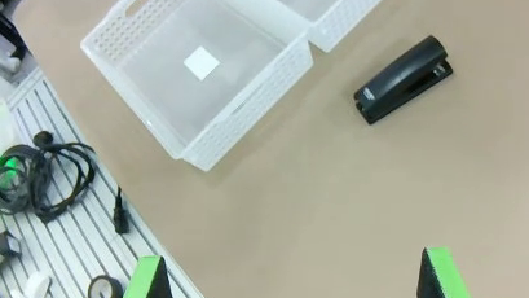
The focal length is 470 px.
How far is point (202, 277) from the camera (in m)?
0.510
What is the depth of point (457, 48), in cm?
53.9
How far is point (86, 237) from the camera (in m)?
0.751
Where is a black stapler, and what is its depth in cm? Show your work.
Position in the image: (421, 68)
Opposite edges: (360, 110), (445, 51)
Size in pixels = sqrt((445 - 360)^2 + (110 - 51)^2) = 103 px
True size ≈ 11.4 cm
Distance from the camera = focal length * true size / size in pixels = 470 * 11.4 / 103 = 52.0 cm
